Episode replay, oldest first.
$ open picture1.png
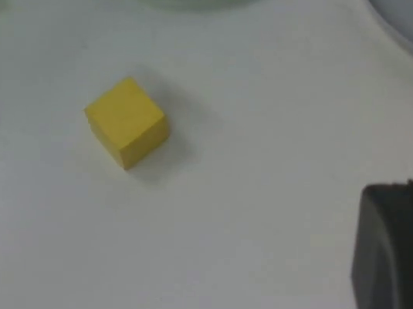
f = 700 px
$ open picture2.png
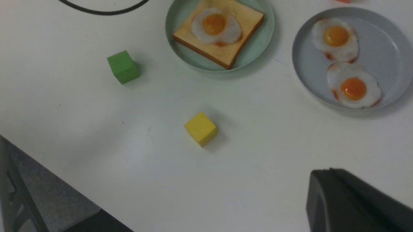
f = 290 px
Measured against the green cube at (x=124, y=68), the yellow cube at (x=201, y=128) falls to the right in the image.
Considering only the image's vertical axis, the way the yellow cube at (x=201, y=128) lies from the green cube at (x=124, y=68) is down.
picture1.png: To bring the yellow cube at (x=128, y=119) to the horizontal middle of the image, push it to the right.
